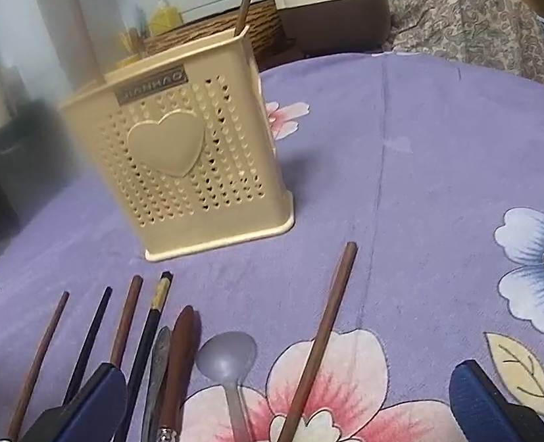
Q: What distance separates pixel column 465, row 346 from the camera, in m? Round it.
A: 0.19 meters.
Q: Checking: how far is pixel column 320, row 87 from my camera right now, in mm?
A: 584 millimeters.
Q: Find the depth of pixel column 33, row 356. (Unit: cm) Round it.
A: 28 centimeters.
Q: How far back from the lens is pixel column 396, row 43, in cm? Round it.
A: 79 centimeters.
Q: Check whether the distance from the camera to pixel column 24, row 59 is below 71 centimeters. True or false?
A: False.
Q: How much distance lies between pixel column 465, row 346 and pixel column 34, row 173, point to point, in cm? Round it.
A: 115 centimeters.
